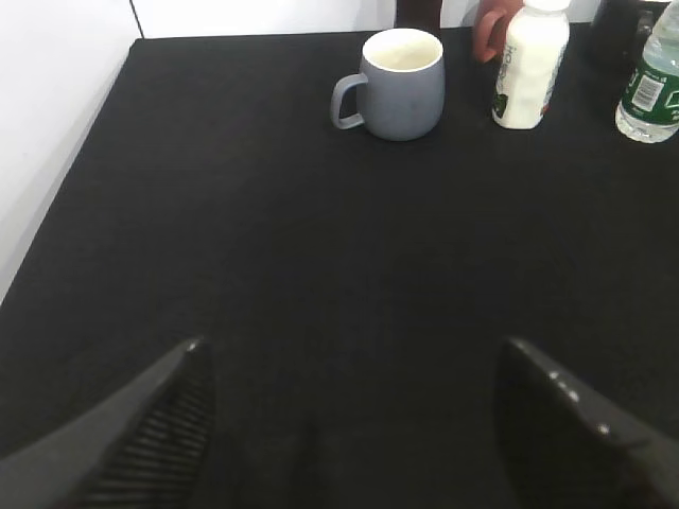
Input: What's the fingertip-to-target distance if the target is the cup at pixel 399,82? Roughly is fine.
Output: 40 centimetres
Input: What's the fingertip-to-target distance if the target is the bottle at pixel 538,31? Roughly is fine.
Output: 45 centimetres
